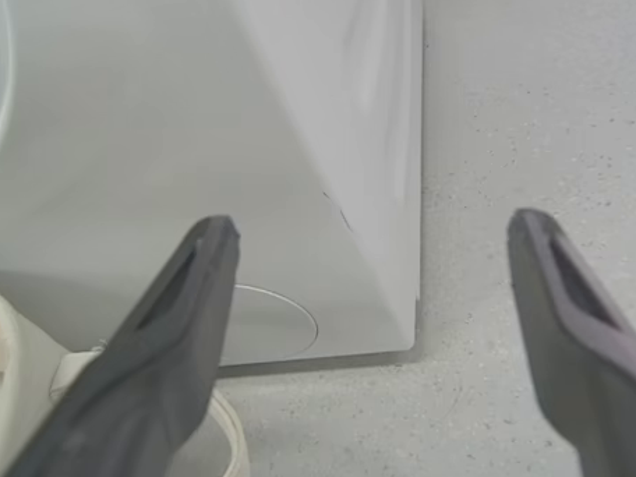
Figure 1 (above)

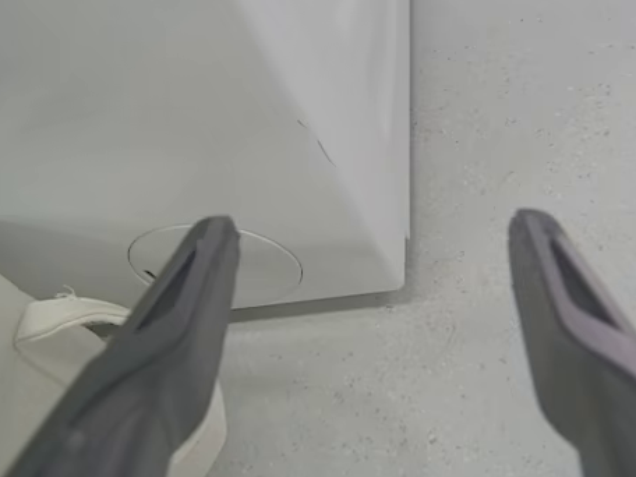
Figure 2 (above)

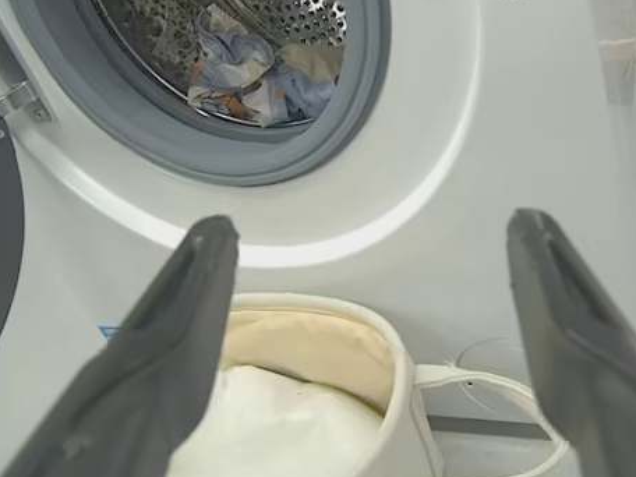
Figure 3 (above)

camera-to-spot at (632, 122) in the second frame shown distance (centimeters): 50.8
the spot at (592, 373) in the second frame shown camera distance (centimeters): 7.8
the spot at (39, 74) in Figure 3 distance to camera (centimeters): 62.5
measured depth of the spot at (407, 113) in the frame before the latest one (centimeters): 55.5
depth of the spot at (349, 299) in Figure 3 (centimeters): 63.8
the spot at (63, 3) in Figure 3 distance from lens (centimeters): 59.5
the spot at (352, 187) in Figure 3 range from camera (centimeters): 57.7
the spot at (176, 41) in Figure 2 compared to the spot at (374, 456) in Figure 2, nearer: spot at (176, 41) in Figure 2
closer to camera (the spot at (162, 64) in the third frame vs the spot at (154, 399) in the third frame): spot at (154, 399) in the third frame
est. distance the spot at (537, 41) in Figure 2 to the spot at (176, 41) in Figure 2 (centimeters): 40.9
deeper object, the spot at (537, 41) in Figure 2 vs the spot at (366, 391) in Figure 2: spot at (537, 41) in Figure 2
